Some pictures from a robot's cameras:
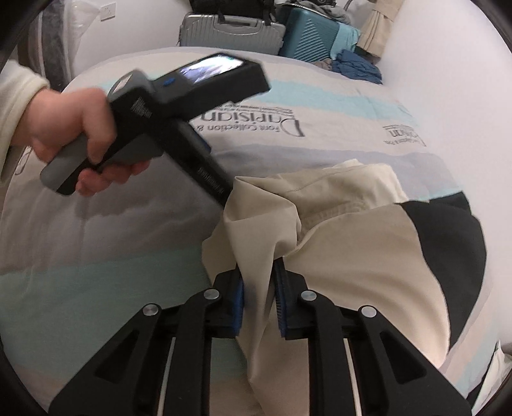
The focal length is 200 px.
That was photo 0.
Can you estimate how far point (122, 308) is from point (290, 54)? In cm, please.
101.5
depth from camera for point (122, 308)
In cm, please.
15.9
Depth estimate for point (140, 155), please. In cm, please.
13.5
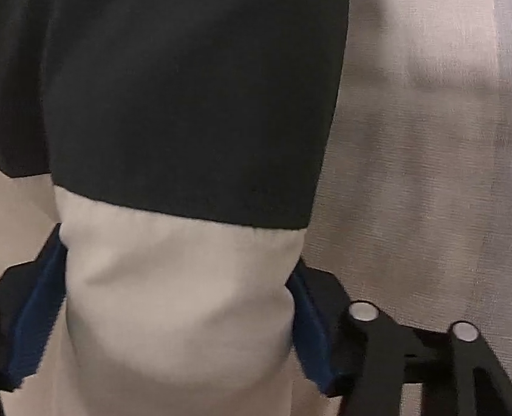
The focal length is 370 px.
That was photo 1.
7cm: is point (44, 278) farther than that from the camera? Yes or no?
yes
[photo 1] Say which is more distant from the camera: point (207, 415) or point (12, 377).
point (207, 415)
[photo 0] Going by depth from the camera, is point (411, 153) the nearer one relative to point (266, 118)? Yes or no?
no
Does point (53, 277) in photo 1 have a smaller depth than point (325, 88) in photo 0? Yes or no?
yes
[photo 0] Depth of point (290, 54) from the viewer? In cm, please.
68.6
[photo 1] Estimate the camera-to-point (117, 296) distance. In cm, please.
8.8
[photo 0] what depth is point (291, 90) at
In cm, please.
46.4
